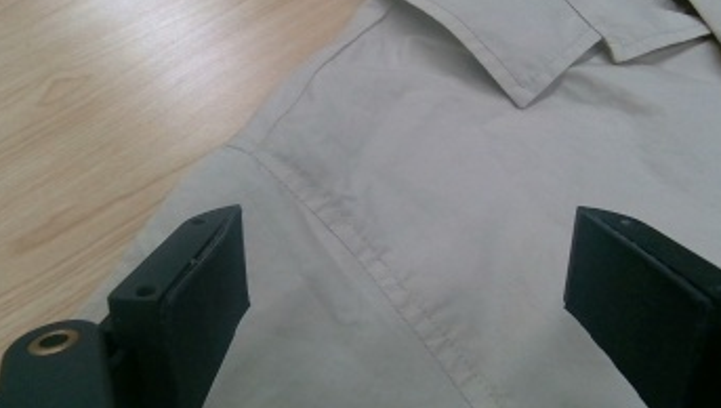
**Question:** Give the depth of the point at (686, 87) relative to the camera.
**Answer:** 16.0cm.

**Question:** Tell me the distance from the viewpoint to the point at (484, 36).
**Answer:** 16.3cm.

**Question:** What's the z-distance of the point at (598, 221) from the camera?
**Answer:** 7.6cm.

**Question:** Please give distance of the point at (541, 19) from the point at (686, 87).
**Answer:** 5.6cm.

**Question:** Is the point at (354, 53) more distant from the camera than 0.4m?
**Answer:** No.

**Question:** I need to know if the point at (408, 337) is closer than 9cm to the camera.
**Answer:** No.

